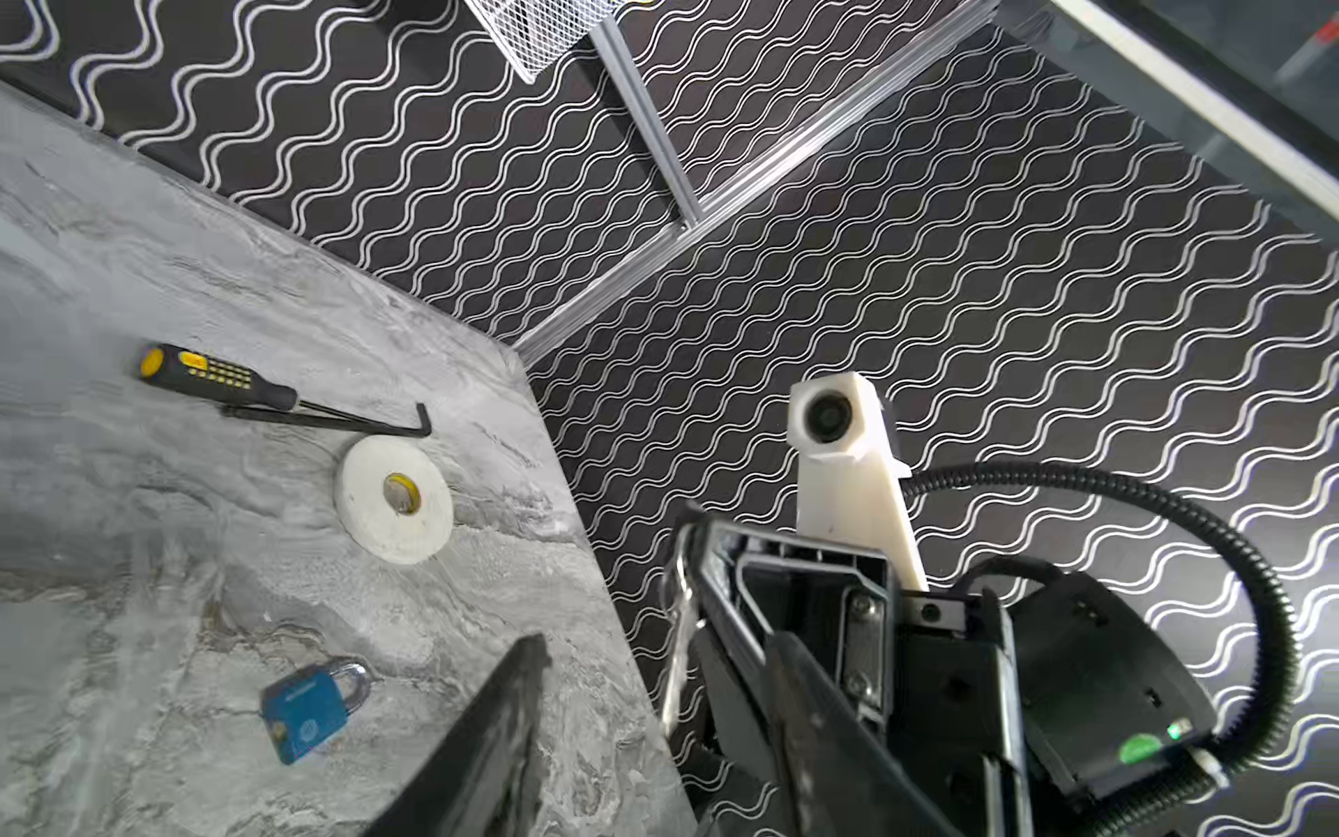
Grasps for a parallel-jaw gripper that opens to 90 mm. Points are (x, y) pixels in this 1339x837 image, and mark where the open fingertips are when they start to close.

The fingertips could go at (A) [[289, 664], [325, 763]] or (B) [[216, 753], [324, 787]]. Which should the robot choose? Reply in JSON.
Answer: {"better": "A", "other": "slips"}

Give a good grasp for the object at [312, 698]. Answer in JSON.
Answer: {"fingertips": [[291, 664], [332, 755]]}

